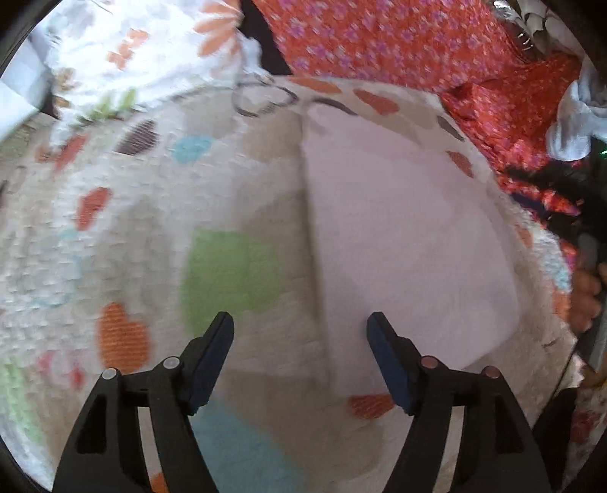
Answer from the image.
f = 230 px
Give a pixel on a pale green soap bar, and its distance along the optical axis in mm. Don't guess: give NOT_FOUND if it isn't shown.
NOT_FOUND

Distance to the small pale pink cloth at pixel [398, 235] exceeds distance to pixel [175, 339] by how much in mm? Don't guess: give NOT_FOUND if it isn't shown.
45

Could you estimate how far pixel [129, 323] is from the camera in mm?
140

